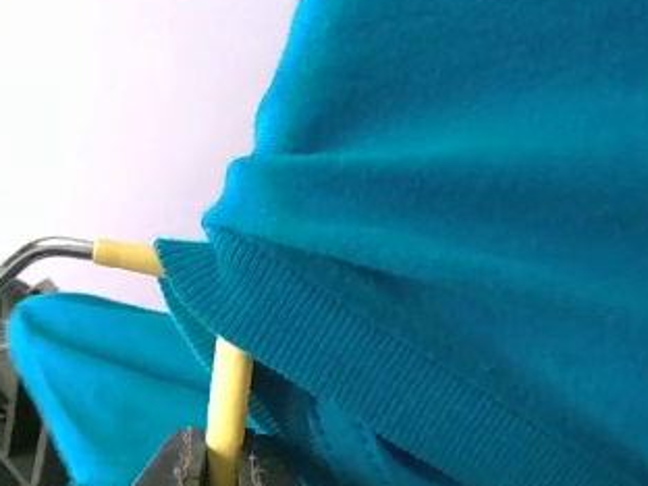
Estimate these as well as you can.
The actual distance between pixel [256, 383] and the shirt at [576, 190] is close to 6.1 cm.
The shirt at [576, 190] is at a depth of 13.9 cm.
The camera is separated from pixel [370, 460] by 13.0 cm.
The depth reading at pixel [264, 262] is 12.9 cm.
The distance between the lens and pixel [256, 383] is 13.5 cm.
